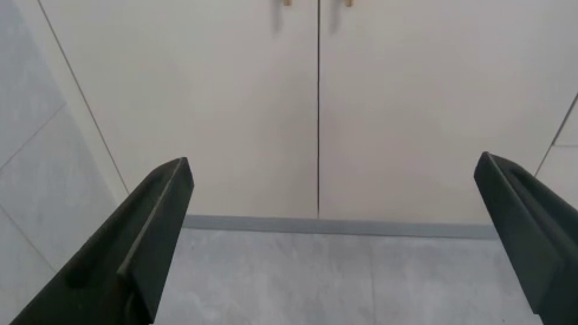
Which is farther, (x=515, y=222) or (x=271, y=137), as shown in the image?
(x=271, y=137)

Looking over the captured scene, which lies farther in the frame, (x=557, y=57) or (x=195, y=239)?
(x=195, y=239)

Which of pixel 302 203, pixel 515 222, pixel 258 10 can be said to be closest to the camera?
pixel 515 222

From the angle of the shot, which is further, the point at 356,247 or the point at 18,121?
the point at 356,247

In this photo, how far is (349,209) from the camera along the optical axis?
0.802 metres

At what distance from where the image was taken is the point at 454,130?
0.641 metres

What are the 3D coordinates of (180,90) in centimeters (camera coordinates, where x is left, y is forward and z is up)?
(17.4, 62.6, 11.5)

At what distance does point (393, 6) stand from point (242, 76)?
0.783ft

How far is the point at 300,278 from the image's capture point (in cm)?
84.5

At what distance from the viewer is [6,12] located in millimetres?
528

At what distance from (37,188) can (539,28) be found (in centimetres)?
75.9

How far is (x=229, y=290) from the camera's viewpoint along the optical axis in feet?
2.733

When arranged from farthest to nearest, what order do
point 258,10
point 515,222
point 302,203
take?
point 302,203
point 258,10
point 515,222

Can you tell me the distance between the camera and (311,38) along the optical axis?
550 mm

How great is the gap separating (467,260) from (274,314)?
1.496 ft

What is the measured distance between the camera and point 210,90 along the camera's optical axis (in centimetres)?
62.2

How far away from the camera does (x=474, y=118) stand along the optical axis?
0.621 m

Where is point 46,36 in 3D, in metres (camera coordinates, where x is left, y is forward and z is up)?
(0.351, 0.575, 0.183)

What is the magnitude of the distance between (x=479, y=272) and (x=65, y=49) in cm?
90.1

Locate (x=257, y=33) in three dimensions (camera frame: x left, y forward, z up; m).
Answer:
(0.045, 0.553, 0.182)

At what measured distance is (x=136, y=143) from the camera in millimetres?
707

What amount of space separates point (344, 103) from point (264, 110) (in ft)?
0.435

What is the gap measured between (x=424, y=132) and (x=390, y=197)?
0.575ft
